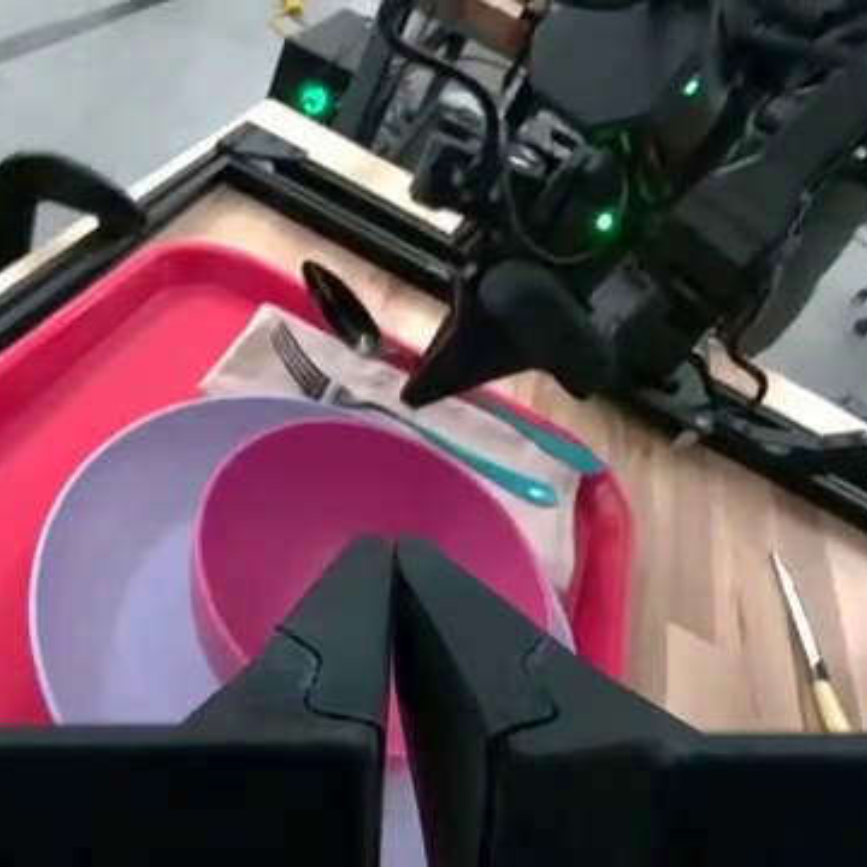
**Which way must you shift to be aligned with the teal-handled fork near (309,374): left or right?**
left

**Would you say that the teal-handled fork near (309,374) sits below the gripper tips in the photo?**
no

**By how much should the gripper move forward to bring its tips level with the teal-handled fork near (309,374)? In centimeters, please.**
37.7 centimeters

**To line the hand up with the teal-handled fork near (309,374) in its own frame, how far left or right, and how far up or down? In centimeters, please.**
2.3 centimeters left, 7.3 centimeters down

